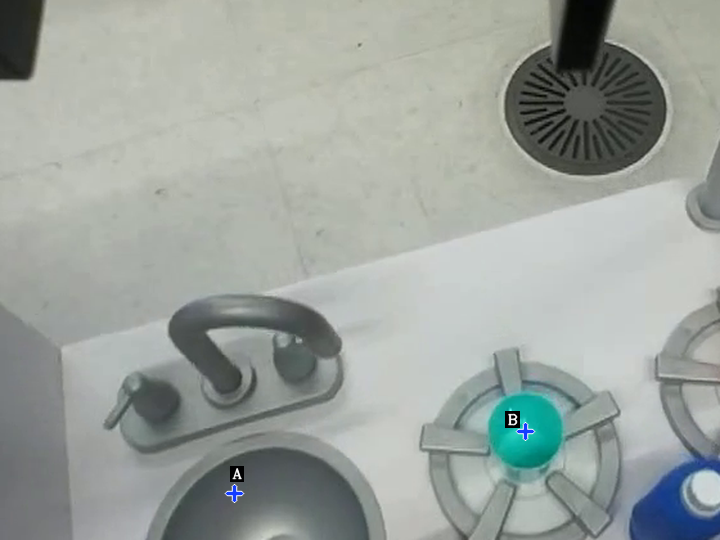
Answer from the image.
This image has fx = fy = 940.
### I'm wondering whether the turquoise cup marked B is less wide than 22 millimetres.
no

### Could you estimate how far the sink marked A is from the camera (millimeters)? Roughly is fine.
664 millimetres

